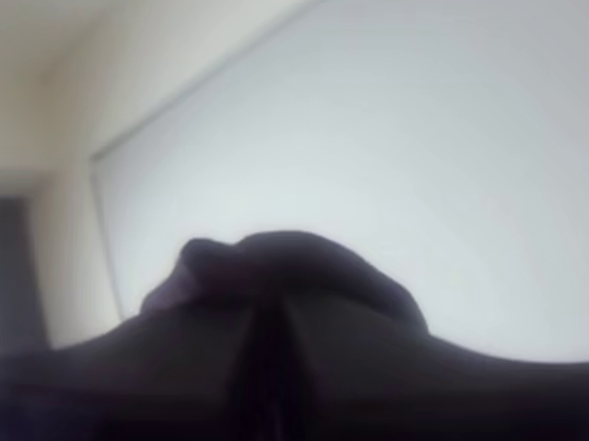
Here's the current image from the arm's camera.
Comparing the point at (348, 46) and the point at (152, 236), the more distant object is the point at (152, 236).
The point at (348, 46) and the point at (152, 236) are 73 centimetres apart.
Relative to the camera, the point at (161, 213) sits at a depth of 130 centimetres.
